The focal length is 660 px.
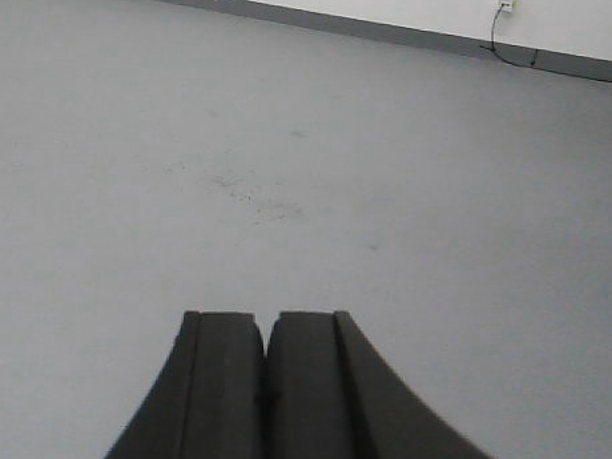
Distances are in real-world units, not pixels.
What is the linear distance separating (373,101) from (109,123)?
1.113 m

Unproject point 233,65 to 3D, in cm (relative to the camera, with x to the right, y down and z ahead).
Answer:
(-34.0, -76.9, 302.8)

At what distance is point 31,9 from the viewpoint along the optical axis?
11.365 ft

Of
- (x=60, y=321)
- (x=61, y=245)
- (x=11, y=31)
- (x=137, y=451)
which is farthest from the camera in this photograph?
(x=11, y=31)

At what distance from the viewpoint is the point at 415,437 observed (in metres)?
0.110

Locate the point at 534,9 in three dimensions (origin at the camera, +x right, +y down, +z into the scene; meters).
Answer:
(1.136, -1.102, 3.321)

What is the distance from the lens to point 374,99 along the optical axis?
111.78 inches

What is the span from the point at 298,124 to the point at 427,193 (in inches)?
24.73

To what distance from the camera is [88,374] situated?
1.325 metres

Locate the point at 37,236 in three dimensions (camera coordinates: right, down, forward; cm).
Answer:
(-70.5, 1.8, 170.5)

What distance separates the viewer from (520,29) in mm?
3386

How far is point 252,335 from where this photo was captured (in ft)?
0.471

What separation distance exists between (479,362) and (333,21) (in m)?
2.596

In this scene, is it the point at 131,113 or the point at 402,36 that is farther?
the point at 402,36

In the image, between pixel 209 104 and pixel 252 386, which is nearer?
pixel 252 386

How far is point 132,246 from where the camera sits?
5.629ft

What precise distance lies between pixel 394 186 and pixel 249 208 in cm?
51.0

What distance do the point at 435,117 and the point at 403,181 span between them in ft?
2.062

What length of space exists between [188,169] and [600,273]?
1245 mm

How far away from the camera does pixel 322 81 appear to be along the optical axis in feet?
9.690

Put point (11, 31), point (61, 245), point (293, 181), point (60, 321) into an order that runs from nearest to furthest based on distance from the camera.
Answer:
point (60, 321) → point (61, 245) → point (293, 181) → point (11, 31)

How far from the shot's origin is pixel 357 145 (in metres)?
2.412

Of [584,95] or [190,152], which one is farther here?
[584,95]
